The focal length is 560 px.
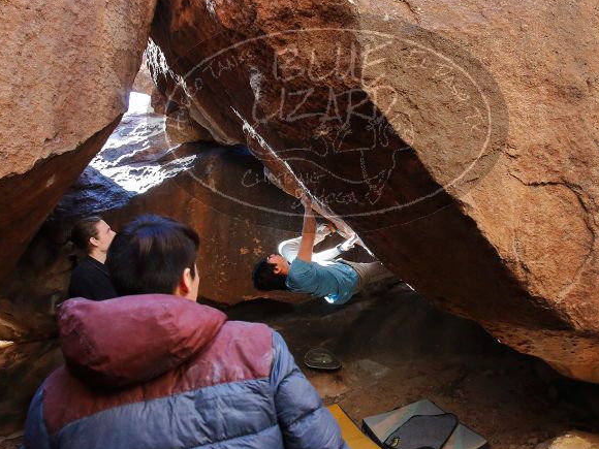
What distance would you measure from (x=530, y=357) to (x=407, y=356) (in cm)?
71

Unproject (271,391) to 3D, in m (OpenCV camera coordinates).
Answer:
(-0.05, 0.28, 0.95)

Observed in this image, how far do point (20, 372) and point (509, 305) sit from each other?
3.28 m

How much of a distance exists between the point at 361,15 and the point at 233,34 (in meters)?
0.53

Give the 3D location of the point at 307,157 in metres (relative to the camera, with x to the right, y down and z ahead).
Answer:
(0.03, -0.23, 1.96)

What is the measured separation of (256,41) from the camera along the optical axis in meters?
1.80

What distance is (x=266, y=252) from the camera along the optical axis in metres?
3.84

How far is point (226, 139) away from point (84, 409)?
307 centimetres

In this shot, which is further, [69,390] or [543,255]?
[543,255]

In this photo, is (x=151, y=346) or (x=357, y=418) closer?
(x=151, y=346)

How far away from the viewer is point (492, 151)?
1.59 m

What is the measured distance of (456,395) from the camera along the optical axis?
2690 millimetres

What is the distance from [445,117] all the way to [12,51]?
1235mm

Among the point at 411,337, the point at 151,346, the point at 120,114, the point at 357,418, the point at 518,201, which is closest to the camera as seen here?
the point at 151,346

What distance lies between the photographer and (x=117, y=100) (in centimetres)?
218

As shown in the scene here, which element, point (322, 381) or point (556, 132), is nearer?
point (556, 132)

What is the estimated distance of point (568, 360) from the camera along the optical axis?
209 centimetres

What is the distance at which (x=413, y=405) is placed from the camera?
8.70ft

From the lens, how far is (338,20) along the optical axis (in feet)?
5.20

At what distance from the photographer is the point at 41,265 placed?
3.75 metres

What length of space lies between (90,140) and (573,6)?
5.60ft

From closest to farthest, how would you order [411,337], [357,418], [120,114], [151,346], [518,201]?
1. [151,346]
2. [518,201]
3. [120,114]
4. [357,418]
5. [411,337]

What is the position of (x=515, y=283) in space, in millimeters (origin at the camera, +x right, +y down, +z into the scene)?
(644, 175, 1644)
